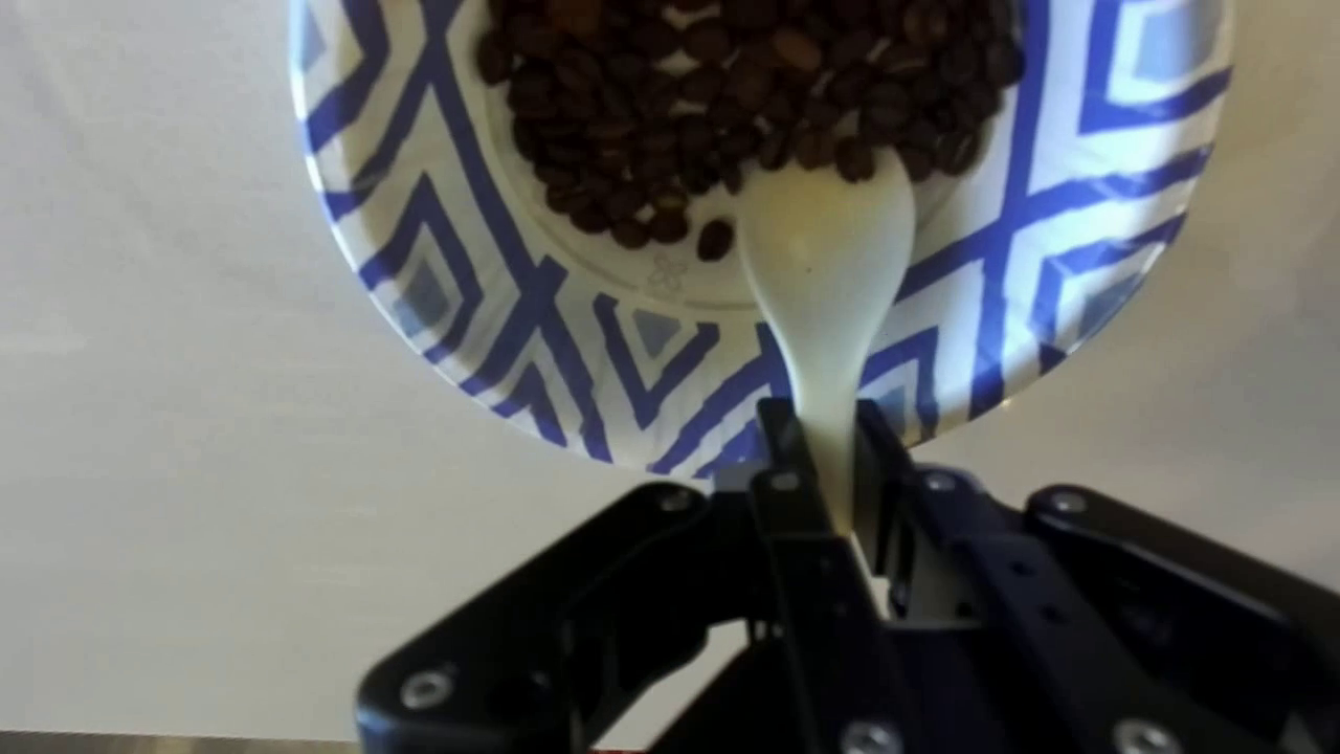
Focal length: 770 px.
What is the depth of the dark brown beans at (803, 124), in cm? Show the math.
True size ≈ 9.6 cm
Opposite edges: (511, 124), (986, 124)
Size in the image = 986 - 511 = 475 px
Depth = focal length · true size / size in the image = 770 · 9.6 / 475 = 15.6 cm
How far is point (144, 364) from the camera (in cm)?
20.8
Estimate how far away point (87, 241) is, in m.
0.182
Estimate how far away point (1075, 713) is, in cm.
7.2
